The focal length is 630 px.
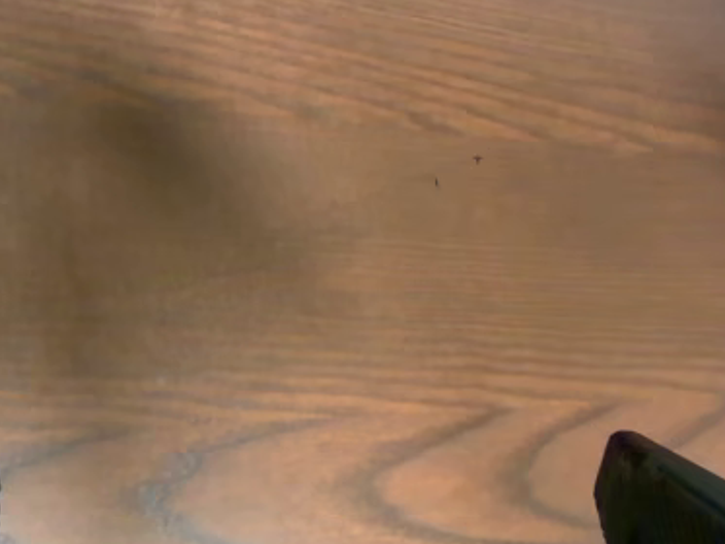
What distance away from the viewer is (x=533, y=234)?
433mm

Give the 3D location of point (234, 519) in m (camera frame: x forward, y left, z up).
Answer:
(0.317, 0.065, -0.125)

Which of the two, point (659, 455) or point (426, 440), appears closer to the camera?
point (659, 455)

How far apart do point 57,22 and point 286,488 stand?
0.292 m

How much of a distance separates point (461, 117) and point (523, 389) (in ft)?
0.597

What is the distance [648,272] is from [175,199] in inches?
12.83

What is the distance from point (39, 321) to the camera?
0.301 meters

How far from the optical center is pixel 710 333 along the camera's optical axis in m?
0.471

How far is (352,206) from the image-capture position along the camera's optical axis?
386 mm

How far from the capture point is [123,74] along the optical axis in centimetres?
34.9

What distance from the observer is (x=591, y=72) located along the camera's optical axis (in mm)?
494

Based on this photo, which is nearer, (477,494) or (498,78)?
(477,494)

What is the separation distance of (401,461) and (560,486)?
0.104 m

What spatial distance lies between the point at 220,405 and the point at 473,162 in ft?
0.752

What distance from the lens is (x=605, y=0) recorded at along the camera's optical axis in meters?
0.521

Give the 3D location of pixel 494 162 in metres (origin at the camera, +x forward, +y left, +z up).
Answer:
(0.437, -0.087, 0.074)

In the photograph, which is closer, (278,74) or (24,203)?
(24,203)

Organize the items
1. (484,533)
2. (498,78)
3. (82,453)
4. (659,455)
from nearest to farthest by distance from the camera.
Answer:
1. (659,455)
2. (82,453)
3. (484,533)
4. (498,78)

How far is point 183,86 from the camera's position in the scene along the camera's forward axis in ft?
1.189

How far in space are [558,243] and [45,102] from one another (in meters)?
0.334

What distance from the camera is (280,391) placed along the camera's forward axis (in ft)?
1.120

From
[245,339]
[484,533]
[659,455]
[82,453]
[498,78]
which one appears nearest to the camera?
[659,455]

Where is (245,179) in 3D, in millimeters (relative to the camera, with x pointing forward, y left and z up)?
(363, 69, 54)
